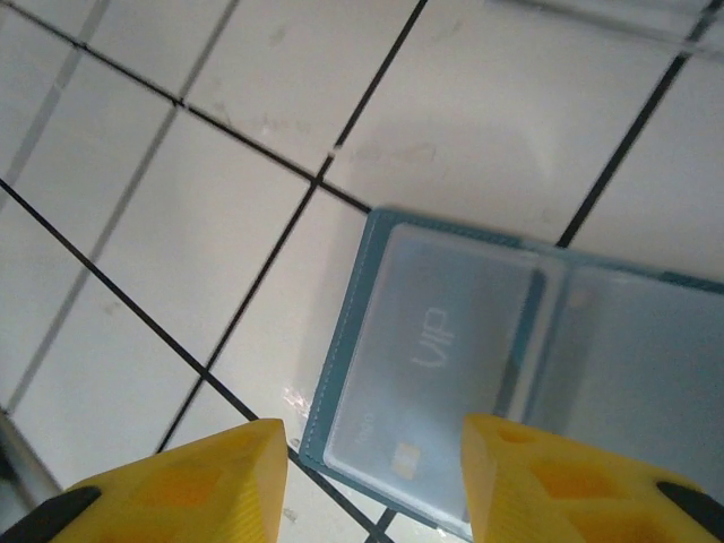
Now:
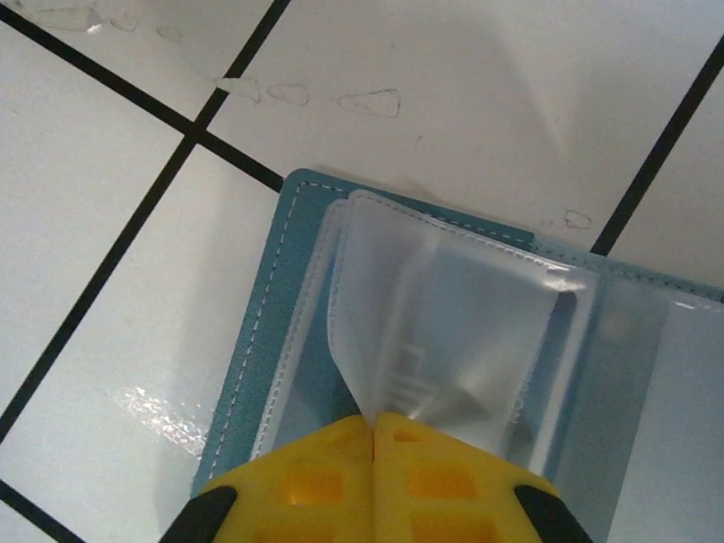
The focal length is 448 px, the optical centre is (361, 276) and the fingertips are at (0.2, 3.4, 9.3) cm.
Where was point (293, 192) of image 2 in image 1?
[372, 222]
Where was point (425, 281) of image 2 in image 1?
[446, 275]
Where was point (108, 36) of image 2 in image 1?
[271, 132]
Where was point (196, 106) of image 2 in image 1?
[317, 167]
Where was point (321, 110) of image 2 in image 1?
[387, 162]
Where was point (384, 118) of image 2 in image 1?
[424, 164]
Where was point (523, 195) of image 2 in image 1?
[513, 203]
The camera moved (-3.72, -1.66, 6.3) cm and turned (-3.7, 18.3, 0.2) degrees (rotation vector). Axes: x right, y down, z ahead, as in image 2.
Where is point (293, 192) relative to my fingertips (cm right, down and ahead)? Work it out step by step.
Match in image 1: (372, 222)
Lens distortion: small
Without the rotation = (372, 222) rotated by (3.7, -18.3, -0.2) degrees = (224, 189)
Shift in x = 224 - 293 = -69 px
Pixels from centre = 224 - 361 = -137 px
Depth = (focal length * move right - pixels from centre * move ahead) / shift = (448 * (-3.72) - (-137) * 6.3) / (-69) = (-1666.56 - (-863.1)) / (-69) = -803.46 / (-69) = 11.6 cm
Right of the camera = (x - centre x) * depth / focal length = (293 - 361) * 11.6 / 448 = -1.8 cm
Down from the camera = (y - centre y) * depth / focal length = (192 - 276) * 11.6 / 448 = -2.2 cm
From the fingertips = (right, down, depth) - fingertips = (-1.8, -2.2, 11.6) - (0.2, 3.4, 9.3) = (-2.0, -5.6, 2.3) cm
Between the fingers? no
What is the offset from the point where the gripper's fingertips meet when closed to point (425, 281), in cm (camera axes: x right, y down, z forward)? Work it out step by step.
Match in image 1: (446, 275)
Lens distortion: small
Without the rotation = (446, 275) rotated by (3.7, -18.3, -0.2) degrees = (301, 246)
Shift in x = 301 - 425 = -124 px
Pixels from centre = 301 - 361 = -60 px
Depth = (focal length * move right - pixels from centre * move ahead) / shift = (448 * (-3.72) - (-60) * 6.3) / (-124) = (-1666.56 - (-378)) / (-124) = -1288.56 / (-124) = 10.4 cm
Right of the camera = (x - centre x) * depth / focal length = (425 - 361) * 10.4 / 448 = 1.5 cm
Down from the camera = (y - centre y) * depth / focal length = (281 - 276) * 10.4 / 448 = 0.1 cm
From the fingertips = (right, down, depth) - fingertips = (1.5, 0.1, 10.4) - (0.2, 3.4, 9.3) = (1.3, -3.3, 1.1) cm
Between the fingers? no
